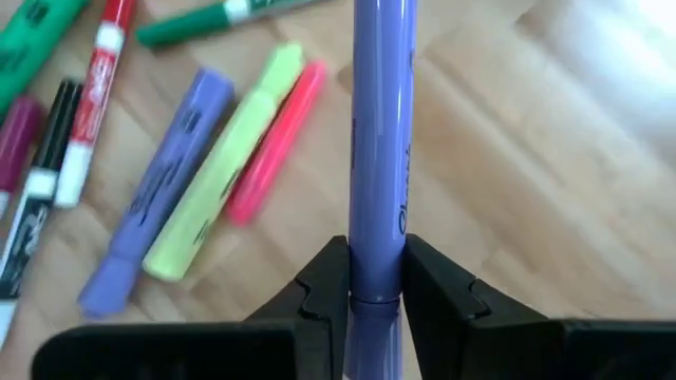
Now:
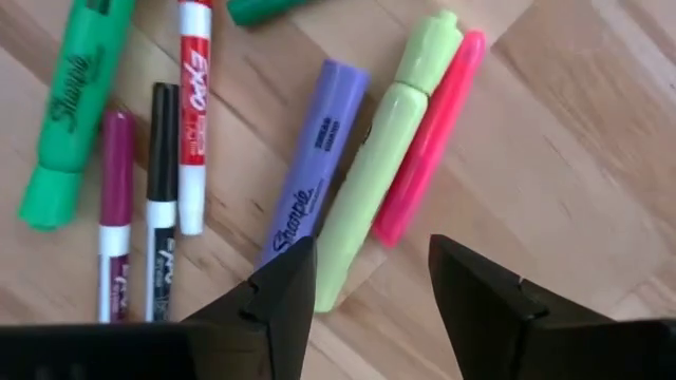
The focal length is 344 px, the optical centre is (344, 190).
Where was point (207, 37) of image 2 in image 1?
[116, 51]
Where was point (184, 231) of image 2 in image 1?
[57, 202]
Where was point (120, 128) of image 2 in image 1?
[23, 111]
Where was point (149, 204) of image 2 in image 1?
[30, 173]
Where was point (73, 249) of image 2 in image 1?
out of view
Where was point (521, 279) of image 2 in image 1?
on the gripper
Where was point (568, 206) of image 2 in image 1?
hidden
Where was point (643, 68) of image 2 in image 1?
[447, 99]
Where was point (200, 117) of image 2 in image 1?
[94, 108]
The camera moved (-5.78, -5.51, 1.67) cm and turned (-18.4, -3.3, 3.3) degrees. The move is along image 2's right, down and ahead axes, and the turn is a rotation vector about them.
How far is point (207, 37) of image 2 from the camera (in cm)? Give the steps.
Match in image 1: (116, 51)
Lens distortion: small
Corrected for the turn = (116, 51) rotated by (18.4, 3.3, -3.3) degrees = (89, -76)
Disparity in x = 89 - 207 = -118 px
Pixels from centre = 89 - 344 = -255 px
Depth = (focal length · move right - pixels from centre · move ahead) / disparity = (344 · (-5.78) - (-255) · 1.67) / (-118) = (-1988.32 - (-425.85)) / (-118) = -1562.47 / (-118) = 13.2 cm
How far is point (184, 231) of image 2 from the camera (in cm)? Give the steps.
Match in image 1: (57, 202)
Lens distortion: small
Corrected for the turn = (57, 202) rotated by (18.4, 3.3, -3.3) degrees = (78, 107)
Disparity in y = 107 - 231 = -124 px
Pixels from centre = 107 - 190 = -83 px
Depth = (focal length · move down - pixels from centre · move ahead) / disparity = (344 · (-5.51) - (-83) · 1.67) / (-124) = (-1895.44 - (-138.61)) / (-124) = -1756.83 / (-124) = 14.2 cm
